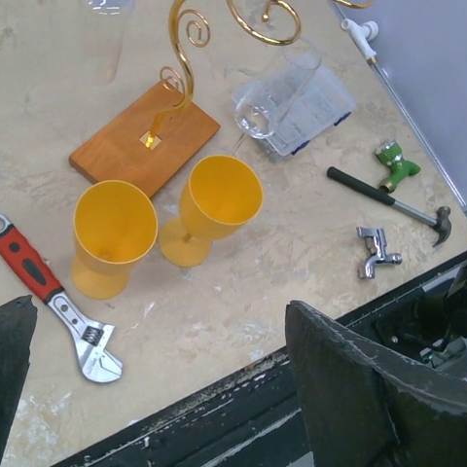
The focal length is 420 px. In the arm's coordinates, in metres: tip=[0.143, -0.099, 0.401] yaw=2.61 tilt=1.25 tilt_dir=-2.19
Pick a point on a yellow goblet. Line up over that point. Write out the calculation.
Yellow goblet: pixel (221, 198)
Going straight down, the gripper lands at: (91, 378)
Error right in the image ≈ 0.132 m
Error up in the image ≈ 0.202 m
Image right, in the arm's axes = (cos(yaw), sin(yaw)) = (cos(2.61), sin(2.61)) = (-0.862, 0.507)
Image up, in the arm's axes = (-sin(yaw), cos(yaw)) = (-0.507, -0.862)
Move = error right * image right + error up * image up = 0.132 * (-0.862, 0.507) + 0.202 * (-0.507, -0.862) = (-0.216, -0.107) m
Target = tip + move = (0.143, -0.099) + (-0.216, -0.107) = (-0.073, -0.206) m
Length of the move = sqrt((-0.216)^2 + (-0.107)^2) = 0.241 m
Lined up before moving (within 0.02 m)? 0.241 >= 0.02, so no
